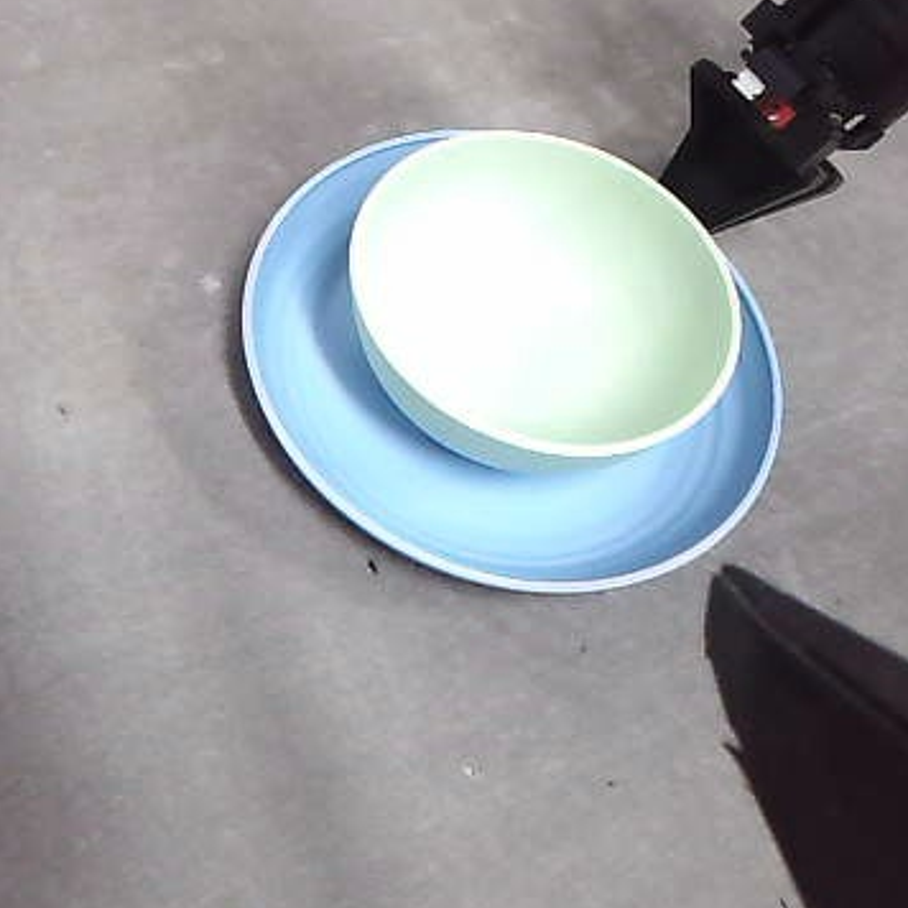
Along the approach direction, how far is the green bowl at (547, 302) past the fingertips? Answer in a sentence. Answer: In the pointing direction, the distance still to close between the jaws and the green bowl is 12.6 in.
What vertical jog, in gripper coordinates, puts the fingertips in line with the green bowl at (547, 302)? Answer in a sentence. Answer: The TCP, moving up or down in the end effector's frame to center on the green bowl at (547, 302), needs to go 3.0 in down.
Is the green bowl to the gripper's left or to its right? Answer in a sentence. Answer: With respect to the fingers, the green bowl is located on the right.
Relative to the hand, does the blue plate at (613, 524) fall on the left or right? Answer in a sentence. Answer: Measured against the claw, the blue plate lies right.
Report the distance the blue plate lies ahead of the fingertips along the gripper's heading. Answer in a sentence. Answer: The axial distance from the jaws to the blue plate is 9.9 in.
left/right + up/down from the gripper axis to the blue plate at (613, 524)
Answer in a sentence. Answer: The alignment correction needed for the blue plate at (613, 524) in the tool frame is 4.5 in right and 5.3 in down.
